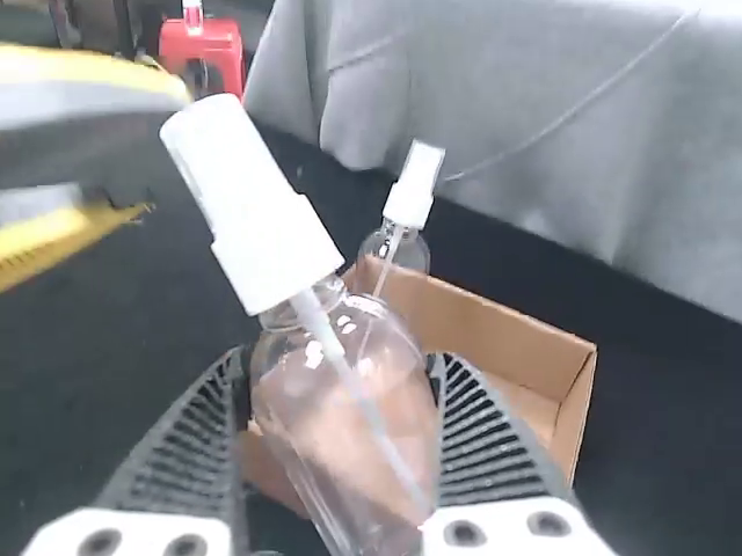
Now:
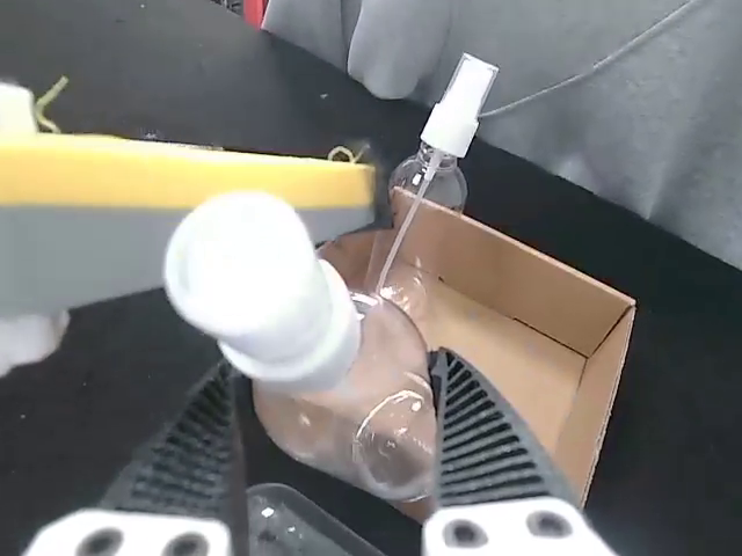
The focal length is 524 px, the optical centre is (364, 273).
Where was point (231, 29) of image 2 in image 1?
hidden
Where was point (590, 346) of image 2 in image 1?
[562, 392]
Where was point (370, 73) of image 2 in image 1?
[341, 148]
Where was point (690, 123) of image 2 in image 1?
[636, 176]
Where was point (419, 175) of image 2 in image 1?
[384, 246]
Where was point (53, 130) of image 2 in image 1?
hidden
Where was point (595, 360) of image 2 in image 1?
[567, 403]
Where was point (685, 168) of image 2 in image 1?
[638, 216]
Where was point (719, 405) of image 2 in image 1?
[692, 441]
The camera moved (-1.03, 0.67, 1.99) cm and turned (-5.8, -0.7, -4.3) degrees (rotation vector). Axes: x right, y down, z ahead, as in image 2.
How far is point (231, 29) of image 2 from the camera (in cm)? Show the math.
Match in image 1: hidden, so can't triangulate
Depth ~ 49.6 cm
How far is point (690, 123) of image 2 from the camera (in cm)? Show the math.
Match in image 1: (636, 176)
Lens distortion: small
With the camera's turn undone = (636, 176) rotated by (5.8, 0.7, 4.3) degrees = (659, 141)
Shift in x = 659 - 690 = -31 px
Pixels from centre = 659 - 364 = 295 px
Depth = (focal length * move right - pixels from centre * move ahead) / shift = (524 * (-1.03) - 295 * 1.99) / (-31) = (-539.72 - 587.05) / (-31) = -1126.77 / (-31) = 36.3 cm
